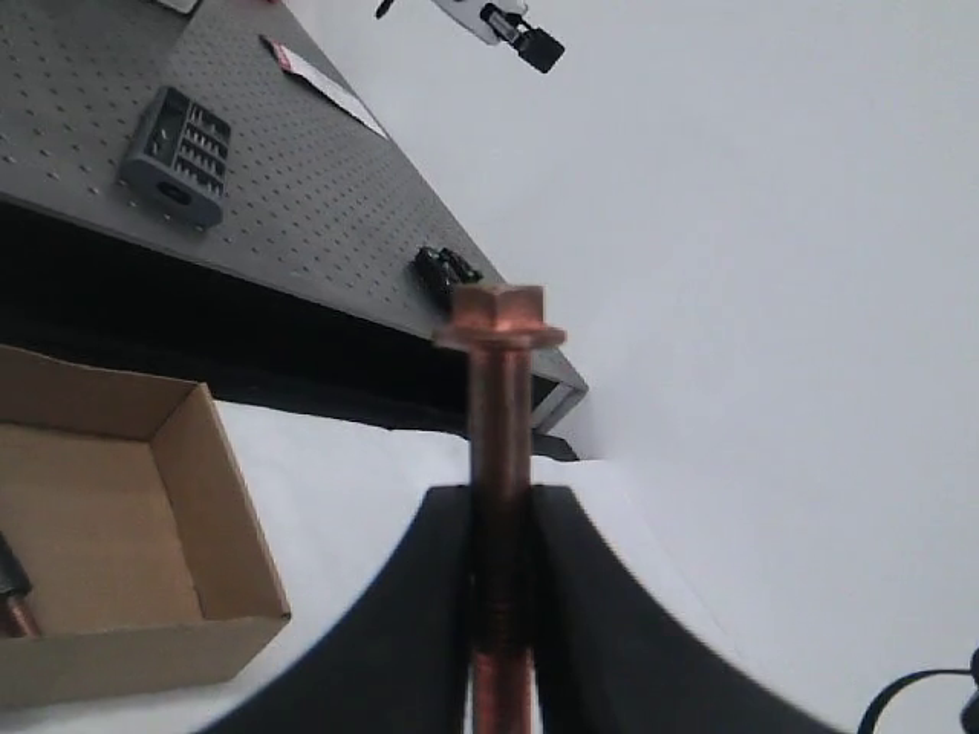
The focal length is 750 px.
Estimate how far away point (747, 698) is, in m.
0.064
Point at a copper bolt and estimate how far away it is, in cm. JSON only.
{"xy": [497, 324], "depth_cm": 10.5}
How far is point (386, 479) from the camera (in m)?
0.570
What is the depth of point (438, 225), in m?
1.019
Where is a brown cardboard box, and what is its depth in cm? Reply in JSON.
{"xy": [130, 526], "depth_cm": 37.6}
